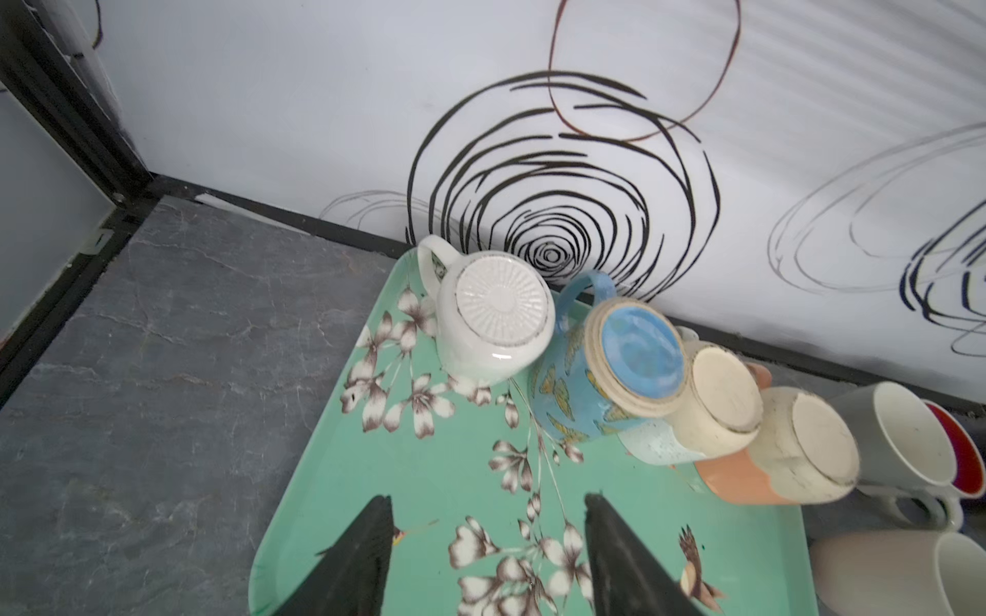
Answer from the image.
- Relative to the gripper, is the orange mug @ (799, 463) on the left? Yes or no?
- no
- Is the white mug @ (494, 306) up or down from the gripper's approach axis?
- down
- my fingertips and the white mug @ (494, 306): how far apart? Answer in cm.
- approx. 16.8 cm
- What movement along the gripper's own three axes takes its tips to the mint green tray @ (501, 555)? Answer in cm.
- right: 0.9 cm; down: 18.8 cm; forward: 9.5 cm
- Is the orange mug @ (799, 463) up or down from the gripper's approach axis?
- down
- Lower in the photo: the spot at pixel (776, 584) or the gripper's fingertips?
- the spot at pixel (776, 584)
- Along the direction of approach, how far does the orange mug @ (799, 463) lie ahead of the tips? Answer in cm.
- approx. 12.3 cm
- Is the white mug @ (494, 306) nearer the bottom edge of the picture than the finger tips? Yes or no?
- no
